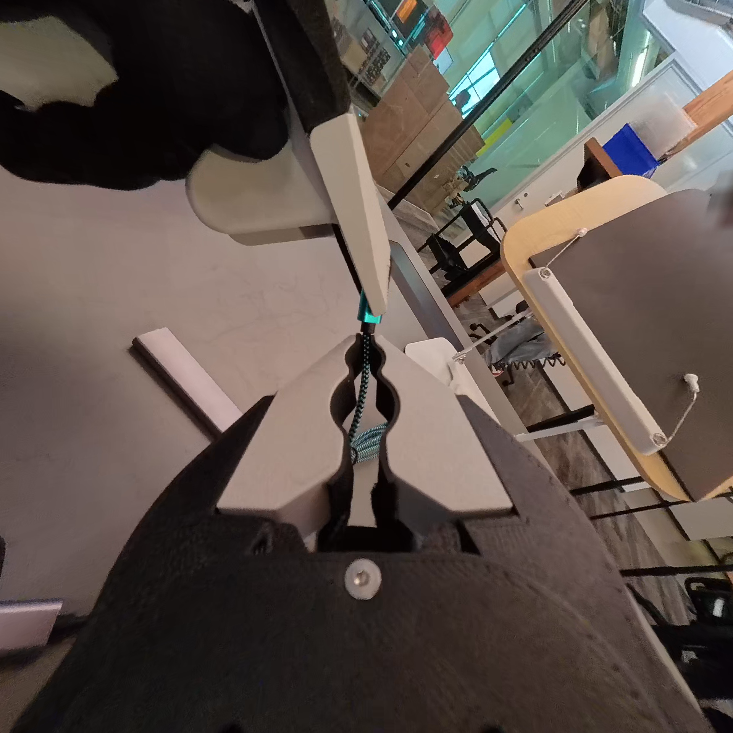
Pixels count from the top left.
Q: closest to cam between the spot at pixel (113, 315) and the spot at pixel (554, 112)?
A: The spot at pixel (113, 315)
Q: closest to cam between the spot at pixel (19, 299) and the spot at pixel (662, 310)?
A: The spot at pixel (19, 299)
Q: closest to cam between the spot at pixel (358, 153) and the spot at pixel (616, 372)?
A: The spot at pixel (358, 153)
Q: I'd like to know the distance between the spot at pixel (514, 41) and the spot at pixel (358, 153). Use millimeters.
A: 6282 millimetres
